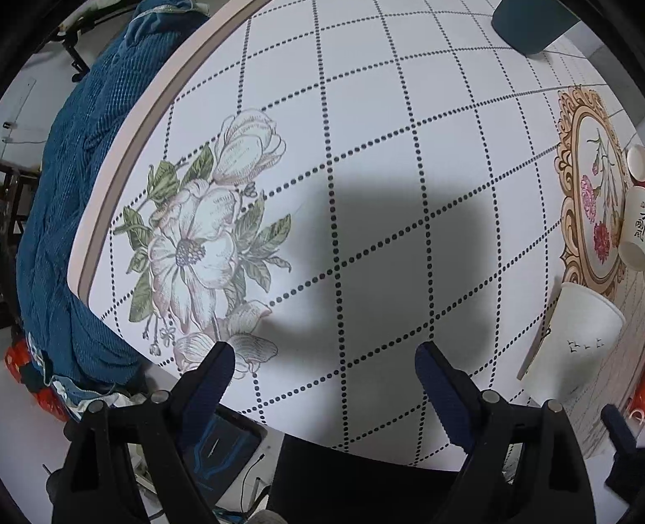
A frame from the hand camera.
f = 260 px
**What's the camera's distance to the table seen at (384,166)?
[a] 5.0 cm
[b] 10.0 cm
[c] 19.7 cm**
[c]

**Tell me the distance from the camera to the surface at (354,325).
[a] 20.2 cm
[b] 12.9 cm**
[a]

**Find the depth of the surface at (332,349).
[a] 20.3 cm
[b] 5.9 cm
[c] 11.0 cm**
[a]

